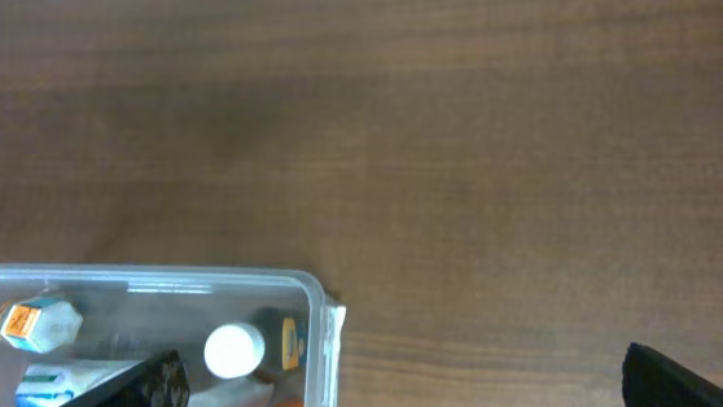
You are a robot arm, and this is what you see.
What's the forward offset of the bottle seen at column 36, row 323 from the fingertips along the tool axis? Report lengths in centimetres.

20.3 cm.

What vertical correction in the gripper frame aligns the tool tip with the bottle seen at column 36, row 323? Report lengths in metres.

Down by 0.149 m.

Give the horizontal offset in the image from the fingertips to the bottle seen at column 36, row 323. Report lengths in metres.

Left by 0.292 m.

